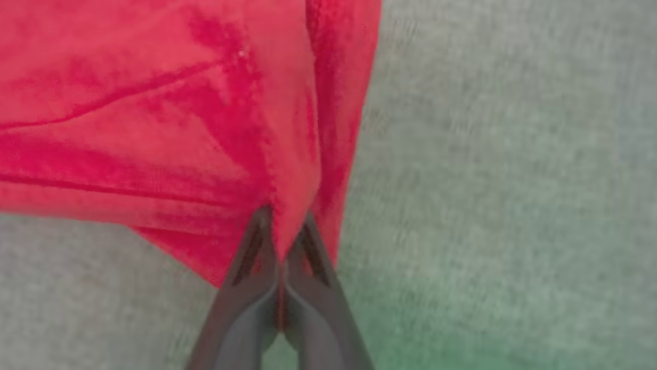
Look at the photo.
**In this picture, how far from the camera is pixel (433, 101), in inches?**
roughly 4 inches

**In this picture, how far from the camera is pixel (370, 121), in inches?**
roughly 4 inches

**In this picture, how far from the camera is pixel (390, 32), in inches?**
roughly 4 inches

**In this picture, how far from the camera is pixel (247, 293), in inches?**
roughly 3 inches

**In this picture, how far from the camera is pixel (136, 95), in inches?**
roughly 4 inches

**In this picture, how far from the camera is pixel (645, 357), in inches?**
roughly 4 inches

